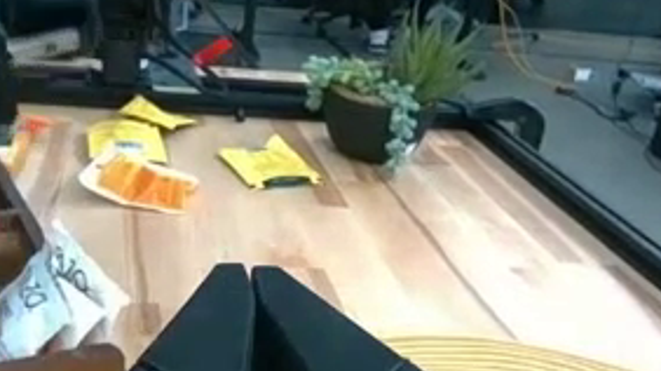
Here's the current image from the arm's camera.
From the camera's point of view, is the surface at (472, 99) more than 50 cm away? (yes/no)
Yes.
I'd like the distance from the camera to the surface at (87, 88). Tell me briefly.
It's 71.8 cm away.
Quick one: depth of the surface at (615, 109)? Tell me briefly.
About 446.4 cm from the camera.
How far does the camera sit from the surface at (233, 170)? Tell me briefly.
Maybe 62.9 cm.
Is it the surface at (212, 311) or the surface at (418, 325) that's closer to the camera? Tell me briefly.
The surface at (212, 311).
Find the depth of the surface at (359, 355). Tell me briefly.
It's roughly 7.8 cm from the lens.
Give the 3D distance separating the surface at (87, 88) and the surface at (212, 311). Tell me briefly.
The distance is about 67.8 cm.
